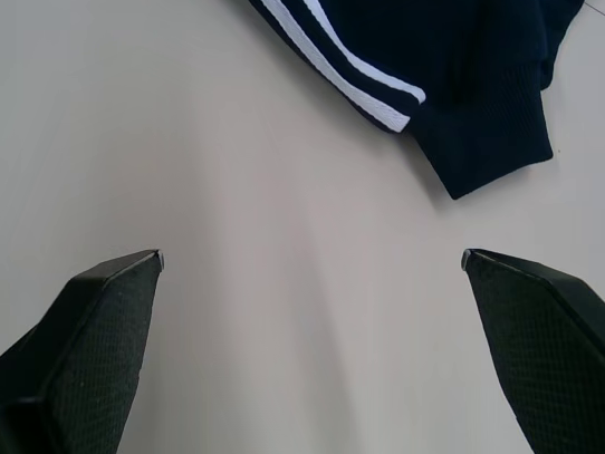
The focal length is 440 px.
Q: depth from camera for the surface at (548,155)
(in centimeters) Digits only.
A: 21.1
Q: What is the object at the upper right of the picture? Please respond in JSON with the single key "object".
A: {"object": "dark navy garment with white stripes"}
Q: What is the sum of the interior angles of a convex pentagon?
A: The interior angles of a convex pentagon sum to 540 degrees.
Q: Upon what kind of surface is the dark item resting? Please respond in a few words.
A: A smooth, pale, plain surface
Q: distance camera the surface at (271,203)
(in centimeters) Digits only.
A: 21.7
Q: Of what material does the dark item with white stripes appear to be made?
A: It appears to be made of fabric, with a ribbed knit section.
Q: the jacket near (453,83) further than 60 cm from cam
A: no
